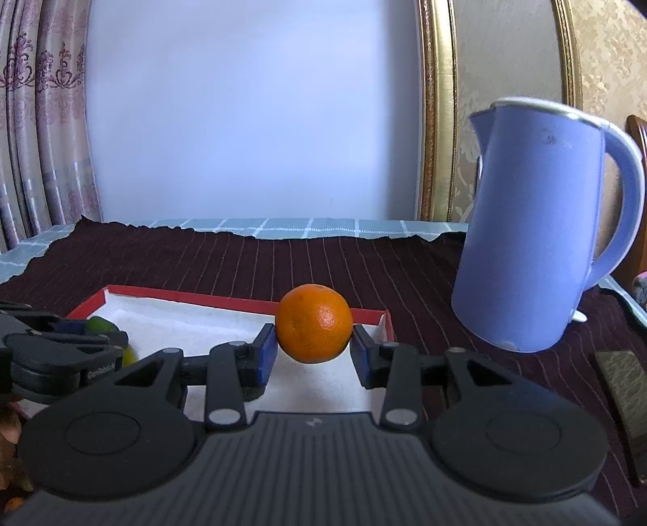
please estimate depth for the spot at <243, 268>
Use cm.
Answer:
40.2
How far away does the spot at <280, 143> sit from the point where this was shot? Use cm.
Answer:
76.5
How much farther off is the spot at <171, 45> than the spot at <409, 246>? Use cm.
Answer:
24.4
